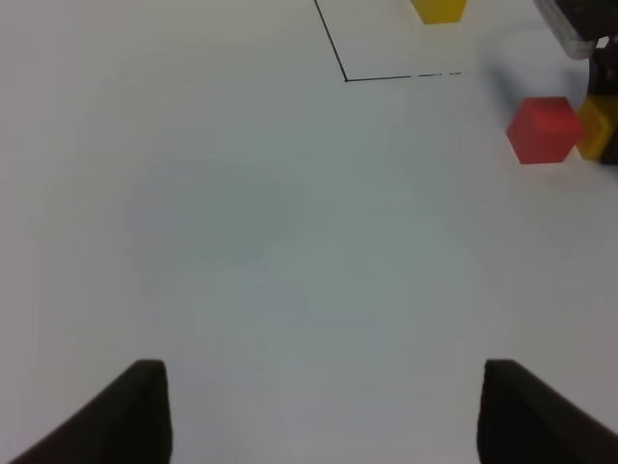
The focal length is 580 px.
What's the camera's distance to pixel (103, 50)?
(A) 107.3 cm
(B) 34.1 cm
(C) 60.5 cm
C

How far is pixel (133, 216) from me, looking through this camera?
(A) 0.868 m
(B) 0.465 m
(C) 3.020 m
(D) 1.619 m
B

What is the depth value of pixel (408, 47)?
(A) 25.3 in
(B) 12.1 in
A

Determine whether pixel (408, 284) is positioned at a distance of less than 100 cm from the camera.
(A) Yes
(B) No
A

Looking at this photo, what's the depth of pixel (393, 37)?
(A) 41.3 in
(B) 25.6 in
B

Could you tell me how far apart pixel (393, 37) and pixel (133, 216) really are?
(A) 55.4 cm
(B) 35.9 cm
B

